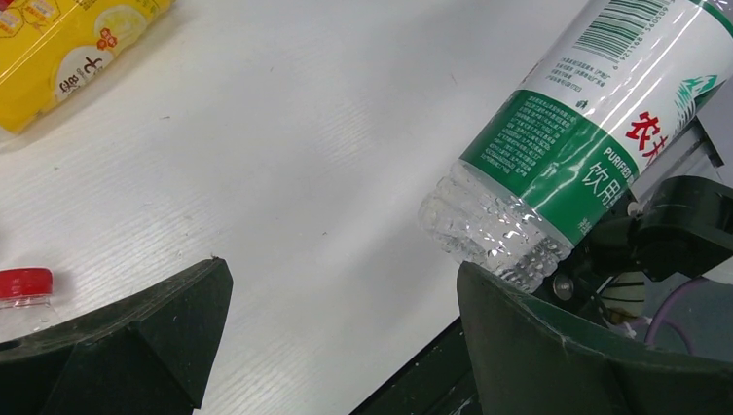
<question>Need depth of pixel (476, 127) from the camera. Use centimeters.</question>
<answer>Depth: 48.7 cm.</answer>
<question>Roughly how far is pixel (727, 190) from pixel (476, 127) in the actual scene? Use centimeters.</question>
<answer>Estimated: 23.9 cm.</answer>
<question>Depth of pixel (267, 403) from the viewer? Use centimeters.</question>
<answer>Looks like 34.1 cm.</answer>
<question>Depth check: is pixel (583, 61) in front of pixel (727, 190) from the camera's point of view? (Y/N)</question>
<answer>Y</answer>
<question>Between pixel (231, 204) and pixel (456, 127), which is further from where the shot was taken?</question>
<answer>Farther: pixel (456, 127)</answer>
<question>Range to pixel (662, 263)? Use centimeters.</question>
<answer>I'd estimate 41.8 cm.</answer>
